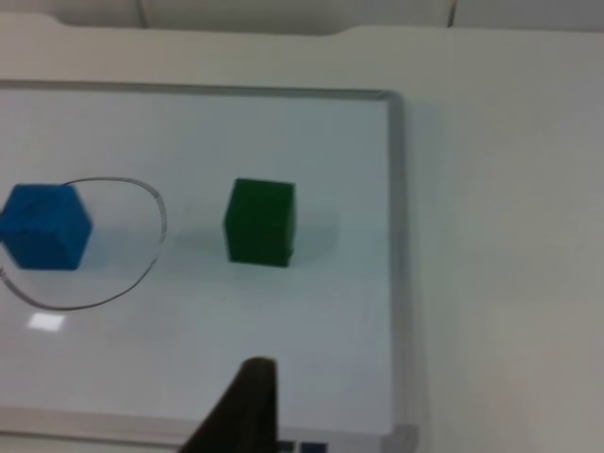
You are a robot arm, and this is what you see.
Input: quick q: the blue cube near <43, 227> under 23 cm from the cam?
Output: no
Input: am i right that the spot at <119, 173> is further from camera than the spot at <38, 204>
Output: yes
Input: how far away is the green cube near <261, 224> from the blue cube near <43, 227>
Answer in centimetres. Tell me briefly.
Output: Around 16.4 cm, point to point.
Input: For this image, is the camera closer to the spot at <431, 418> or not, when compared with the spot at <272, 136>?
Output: yes
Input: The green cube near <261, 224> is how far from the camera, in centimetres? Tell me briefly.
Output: Around 43.7 cm.
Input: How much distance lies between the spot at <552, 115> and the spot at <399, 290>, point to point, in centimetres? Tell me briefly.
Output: Looks like 27.6 cm.
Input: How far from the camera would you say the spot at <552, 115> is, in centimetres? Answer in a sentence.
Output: I'd estimate 58.6 cm.
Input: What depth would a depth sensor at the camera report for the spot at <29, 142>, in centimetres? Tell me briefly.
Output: 58.9 cm, roughly.
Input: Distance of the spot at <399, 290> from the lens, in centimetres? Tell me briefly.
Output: Maybe 45.4 cm.
